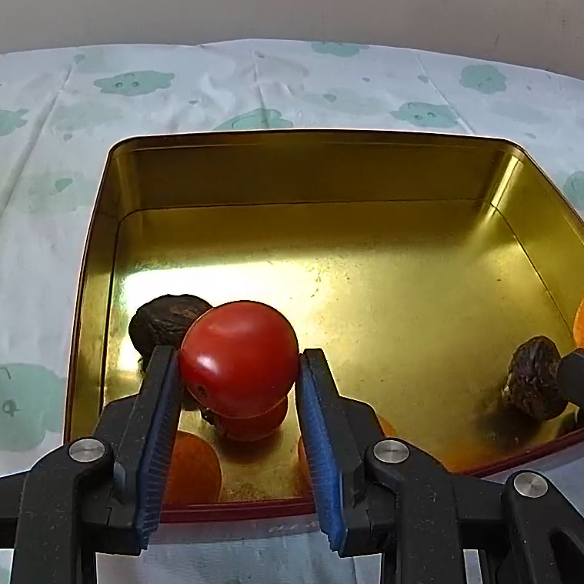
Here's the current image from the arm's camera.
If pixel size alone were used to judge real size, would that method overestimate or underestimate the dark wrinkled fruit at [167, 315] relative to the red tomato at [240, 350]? underestimate
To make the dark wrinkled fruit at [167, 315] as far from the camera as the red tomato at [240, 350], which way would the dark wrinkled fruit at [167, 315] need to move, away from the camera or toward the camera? toward the camera
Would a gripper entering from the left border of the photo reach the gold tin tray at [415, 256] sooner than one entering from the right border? no
